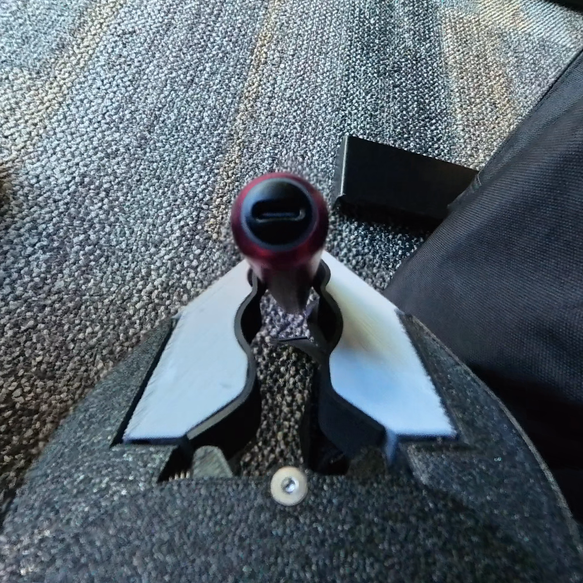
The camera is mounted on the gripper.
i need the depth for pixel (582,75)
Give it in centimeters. 15.4 cm
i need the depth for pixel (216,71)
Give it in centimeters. 33.9 cm
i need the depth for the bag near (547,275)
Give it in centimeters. 10.7 cm
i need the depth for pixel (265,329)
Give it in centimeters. 24.9 cm
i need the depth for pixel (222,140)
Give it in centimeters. 30.7 cm
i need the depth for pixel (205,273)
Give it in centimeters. 25.6 cm
